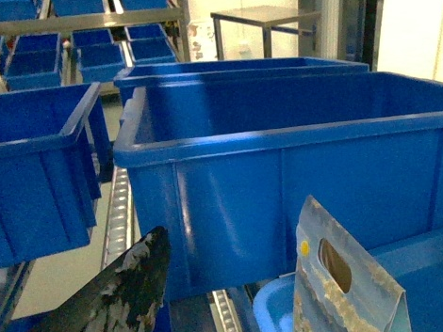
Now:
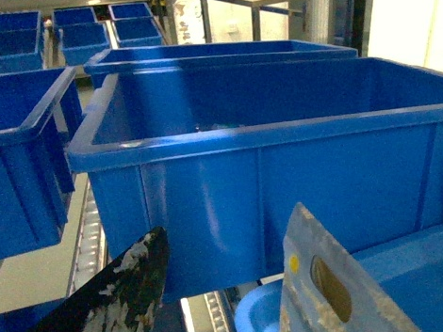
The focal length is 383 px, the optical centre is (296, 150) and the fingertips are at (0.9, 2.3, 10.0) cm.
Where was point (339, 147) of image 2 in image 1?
[355, 149]
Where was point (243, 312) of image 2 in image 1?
[261, 303]
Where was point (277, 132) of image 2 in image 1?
[298, 134]
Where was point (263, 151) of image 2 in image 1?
[285, 152]
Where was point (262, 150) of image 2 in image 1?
[285, 151]
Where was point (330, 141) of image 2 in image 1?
[346, 143]
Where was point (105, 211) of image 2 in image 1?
[142, 205]
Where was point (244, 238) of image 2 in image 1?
[266, 234]
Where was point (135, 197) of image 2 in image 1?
[170, 193]
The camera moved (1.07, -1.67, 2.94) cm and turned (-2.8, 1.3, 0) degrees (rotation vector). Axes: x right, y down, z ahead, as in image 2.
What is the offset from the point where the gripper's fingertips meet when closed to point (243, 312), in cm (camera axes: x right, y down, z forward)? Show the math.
Match in image 1: (261, 303)
Lens distortion: small
Without the rotation = (261, 303) rotated by (2.8, -1.3, 0) degrees = (253, 282)
Disparity in y = 282 − 312 = -30 px
Pixels from centre = 282 − 150 = 132 px
Depth = (focal length × move down − pixels from centre × move ahead) ÷ disparity = (383 × (-1.67) − 132 × 2.94) ÷ (-30) = (-639.61 − 388.08) ÷ (-30) = -1027.69 ÷ (-30) = 34.3 cm
Right of the camera ≈ -4.7 cm
Down from the camera ≈ 14.8 cm
Offset = (right, down, depth) − fingertips = (-4.7, 14.8, 34.3) − (0.9, 2.3, 10.0) = (-5.6, 12.5, 24.3) cm
Would closing now pinch that exact spot? no
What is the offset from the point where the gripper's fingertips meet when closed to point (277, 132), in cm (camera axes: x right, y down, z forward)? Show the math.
Match in image 1: (298, 134)
Lens distortion: small
Without the rotation = (298, 134) rotated by (2.8, -1.3, 0) degrees = (289, 115)
Disparity in y = 115 − 132 = -17 px
Pixels from centre = 115 − 150 = -35 px
Depth = (focal length × move down − pixels from centre × move ahead) ÷ disparity = (383 × (-1.67) − (-35) × 2.94) ÷ (-17) = (-639.61 − (-102.9)) ÷ (-17) = -536.71 ÷ (-17) = 31.6 cm
Right of the camera = (x − centre x) × depth ÷ focal length = (277 − 296) × 31.6 ÷ 383 = -1.6 cm
Down from the camera = (y − centre y) × depth ÷ focal length = (132 − 150) × 31.6 ÷ 383 = -1.5 cm
Offset = (right, down, depth) − fingertips = (-1.6, -1.5, 31.6) − (0.9, 2.3, 10.0) = (-2.5, -3.8, 21.6) cm
Would closing now pinch that exact spot? no
